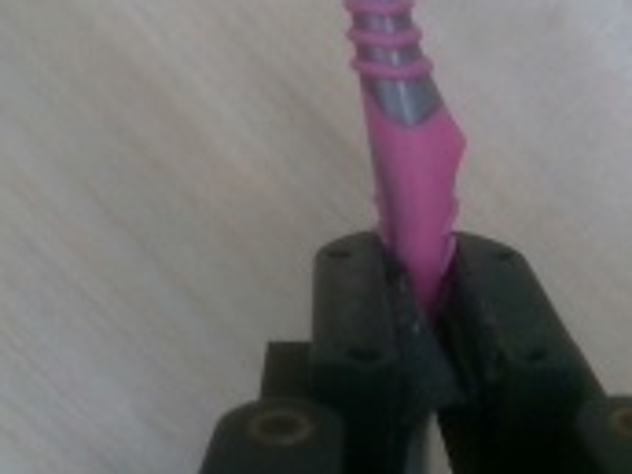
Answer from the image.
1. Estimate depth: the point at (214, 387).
5.6 inches
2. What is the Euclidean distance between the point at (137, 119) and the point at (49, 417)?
2.2 inches
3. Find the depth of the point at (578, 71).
5.3 inches
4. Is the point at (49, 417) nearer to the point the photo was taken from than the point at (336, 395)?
no
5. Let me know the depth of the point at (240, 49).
5.3 inches
